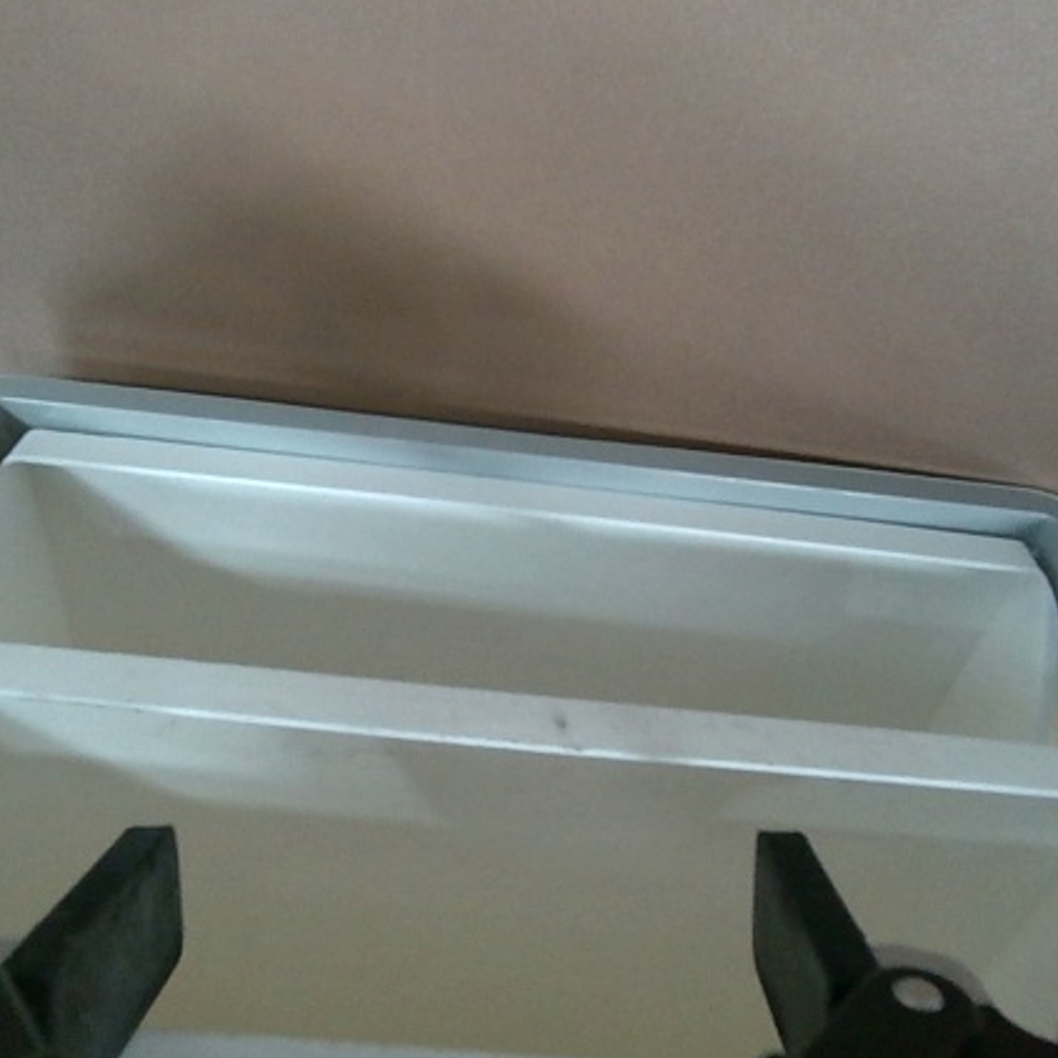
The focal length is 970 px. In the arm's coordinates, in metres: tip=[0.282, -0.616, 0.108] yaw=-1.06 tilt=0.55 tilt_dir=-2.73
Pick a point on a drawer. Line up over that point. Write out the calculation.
Drawer: pixel (471, 438)
Spot straight below the gripper: (481, 782)
Offset right in the picture ≈ -0.009 m
Offset up in the picture ≈ 0.022 m
Picture right, in the arm's axes = (cos(yaw), sin(yaw)) = (cos(-1.06), sin(-1.06)) = (0.489, -0.872)
Picture up, in the arm's axes = (-sin(yaw), cos(yaw)) = (0.872, 0.489)
Move = offset right · picture right + offset up · picture up = -0.009 · (0.489, -0.872) + 0.022 · (0.872, 0.489) = (0.015, 0.019) m
Target = tip + move = (0.282, -0.616) + (0.015, 0.019) = (0.297, -0.597) m
Length of the move = √(0.015² + 0.019²) = 0.024 m
Lined up before the move (within 0.02 m)? 0.024 ≥ 0.02, so no
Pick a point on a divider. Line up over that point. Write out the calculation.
Divider: pixel (471, 746)
Spot straight below the gripper: (481, 782)
Offset right in the picture ≈ -0.001 m
Offset up in the picture ≈ 0.010 m
Picture right, in the arm's axes = (cos(yaw), sin(yaw)) = (cos(-1.06), sin(-1.06)) = (0.489, -0.872)
Picture up, in the arm's axes = (-sin(yaw), cos(yaw)) = (0.872, 0.489)
Move = offset right · picture right + offset up · picture up = -0.001 · (0.489, -0.872) + 0.010 · (0.872, 0.489) = (0.008, 0.006) m
Target = tip + move = (0.282, -0.616) + (0.008, 0.006) = (0.290, -0.610) m
Length of the move = √(0.008² + 0.006²) = 0.010 m
Lined up before the move (within 0.02 m)? 0.010 < 0.02, so yes
